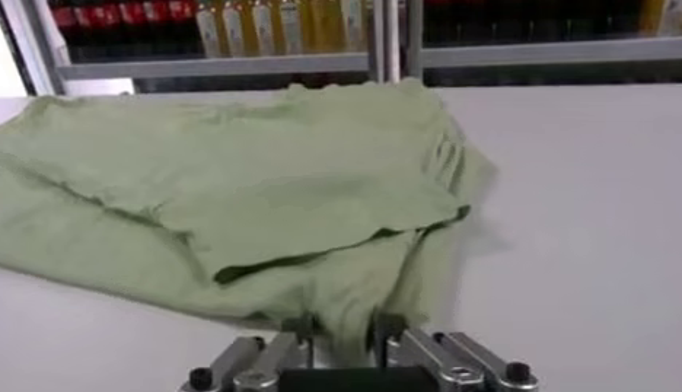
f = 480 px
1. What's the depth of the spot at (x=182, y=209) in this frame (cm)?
34.9 cm
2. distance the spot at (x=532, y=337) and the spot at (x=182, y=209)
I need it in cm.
24.8 cm
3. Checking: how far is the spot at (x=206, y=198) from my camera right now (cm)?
36.2 cm
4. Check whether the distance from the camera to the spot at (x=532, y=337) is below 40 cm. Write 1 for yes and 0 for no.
1
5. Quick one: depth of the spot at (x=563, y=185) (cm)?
34.7 cm
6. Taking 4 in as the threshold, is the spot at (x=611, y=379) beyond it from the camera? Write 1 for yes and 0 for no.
1
